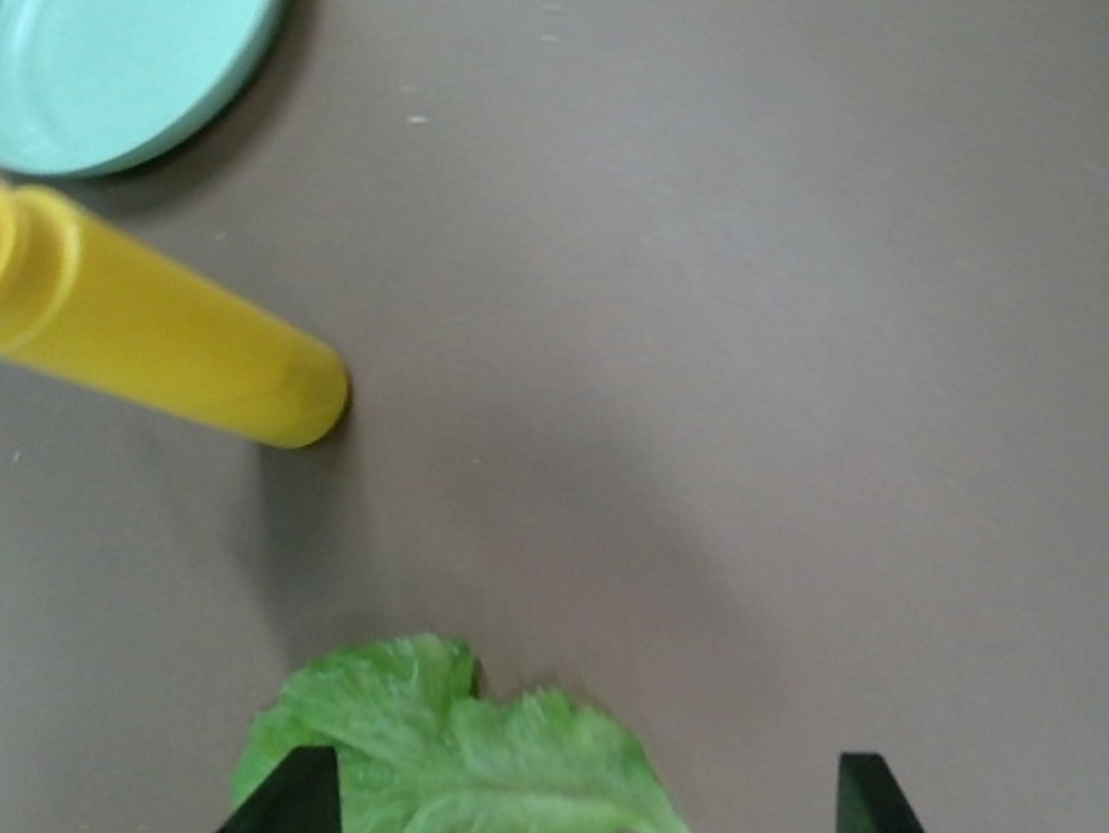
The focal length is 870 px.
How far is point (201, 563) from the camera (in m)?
0.359
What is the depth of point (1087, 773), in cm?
26.3
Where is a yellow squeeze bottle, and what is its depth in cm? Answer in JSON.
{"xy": [146, 329], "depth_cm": 25.9}
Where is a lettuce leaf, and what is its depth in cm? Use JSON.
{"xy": [458, 800], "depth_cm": 29.1}
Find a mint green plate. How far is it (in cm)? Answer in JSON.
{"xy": [114, 32], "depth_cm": 43.8}
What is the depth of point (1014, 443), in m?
0.290
